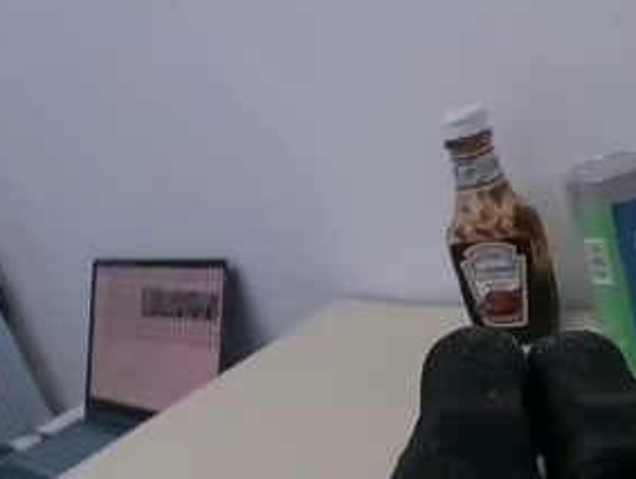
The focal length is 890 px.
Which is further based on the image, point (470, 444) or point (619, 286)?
point (619, 286)

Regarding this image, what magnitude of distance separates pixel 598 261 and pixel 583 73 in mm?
167

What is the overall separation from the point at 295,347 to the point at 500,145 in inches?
10.55

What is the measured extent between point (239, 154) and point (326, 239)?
0.437 ft

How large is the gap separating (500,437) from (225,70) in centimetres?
85.9

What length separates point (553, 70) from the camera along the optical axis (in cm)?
64.7

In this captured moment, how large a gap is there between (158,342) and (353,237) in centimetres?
36.4

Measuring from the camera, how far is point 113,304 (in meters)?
1.200

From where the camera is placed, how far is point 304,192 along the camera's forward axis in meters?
0.893

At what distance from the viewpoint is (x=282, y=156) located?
2.947ft

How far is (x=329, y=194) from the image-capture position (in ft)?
2.855

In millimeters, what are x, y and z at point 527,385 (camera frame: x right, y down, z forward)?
(22, 15, 89)

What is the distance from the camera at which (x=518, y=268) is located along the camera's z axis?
0.650 m

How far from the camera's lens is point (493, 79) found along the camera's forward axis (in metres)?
0.688

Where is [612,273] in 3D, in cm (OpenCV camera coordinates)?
(18.1, 2.1, 52.9)

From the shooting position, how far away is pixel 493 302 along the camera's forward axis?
2.191ft

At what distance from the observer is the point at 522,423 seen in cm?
7.6

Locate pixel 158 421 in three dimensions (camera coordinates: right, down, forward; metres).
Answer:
(-0.133, 0.155, 0.764)

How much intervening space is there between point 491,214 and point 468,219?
1.9 cm
